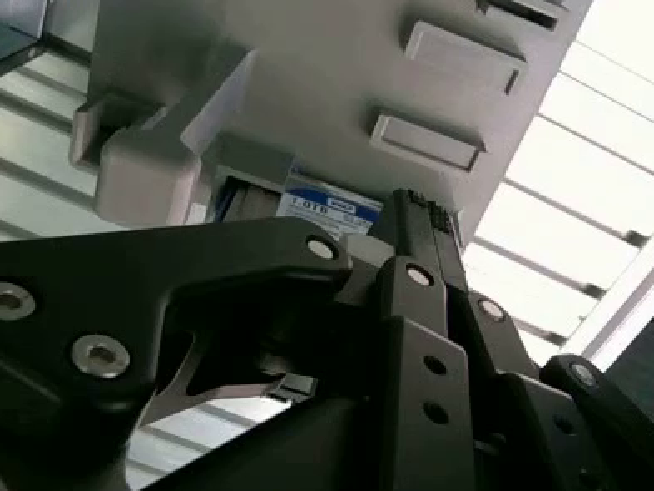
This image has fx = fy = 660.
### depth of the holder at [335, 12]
312 mm

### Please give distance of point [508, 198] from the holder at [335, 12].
135 mm

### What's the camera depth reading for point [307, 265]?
110 mm

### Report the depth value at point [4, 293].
80 mm

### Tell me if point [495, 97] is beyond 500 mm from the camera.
no

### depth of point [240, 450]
75 mm

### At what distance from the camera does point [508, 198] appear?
358 mm

